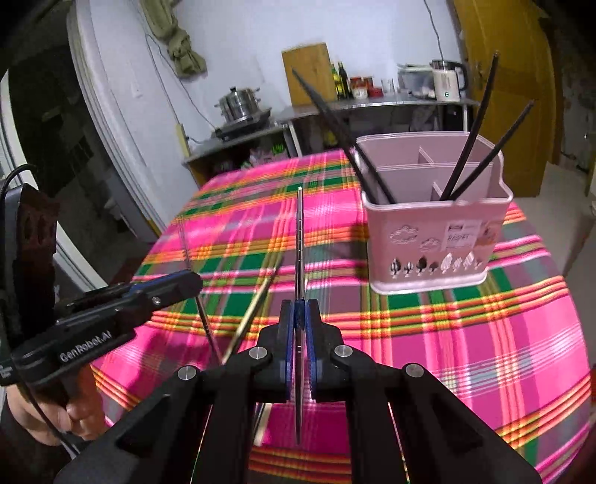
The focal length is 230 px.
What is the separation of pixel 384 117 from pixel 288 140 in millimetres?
691

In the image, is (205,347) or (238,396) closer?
(238,396)

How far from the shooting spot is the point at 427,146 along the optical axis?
20.3cm

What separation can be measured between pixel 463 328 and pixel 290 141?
4.038ft

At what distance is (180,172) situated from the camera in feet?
4.220

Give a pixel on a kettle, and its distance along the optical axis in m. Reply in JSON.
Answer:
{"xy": [447, 84], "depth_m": 0.749}

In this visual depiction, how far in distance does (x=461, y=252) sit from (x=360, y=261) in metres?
0.126

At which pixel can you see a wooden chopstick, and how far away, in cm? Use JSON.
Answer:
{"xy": [246, 316], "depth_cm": 26.6}

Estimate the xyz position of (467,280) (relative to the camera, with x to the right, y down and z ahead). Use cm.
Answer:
(19.1, 3.4, 20.3)

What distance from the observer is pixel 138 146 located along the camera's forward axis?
0.957 metres

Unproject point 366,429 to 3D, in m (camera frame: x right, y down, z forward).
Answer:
(0.018, 0.047, 0.044)

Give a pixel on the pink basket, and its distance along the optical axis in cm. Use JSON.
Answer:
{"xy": [432, 238], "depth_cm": 17.8}

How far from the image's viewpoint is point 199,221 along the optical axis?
0.488 metres

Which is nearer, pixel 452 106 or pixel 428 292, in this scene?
pixel 428 292

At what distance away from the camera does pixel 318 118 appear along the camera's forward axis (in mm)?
1323

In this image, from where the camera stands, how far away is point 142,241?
1.927 meters

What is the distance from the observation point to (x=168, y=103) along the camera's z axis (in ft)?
3.561

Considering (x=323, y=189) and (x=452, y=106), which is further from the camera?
(x=452, y=106)

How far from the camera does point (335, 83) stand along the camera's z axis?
119.9cm

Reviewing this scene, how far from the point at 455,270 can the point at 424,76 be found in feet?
4.550
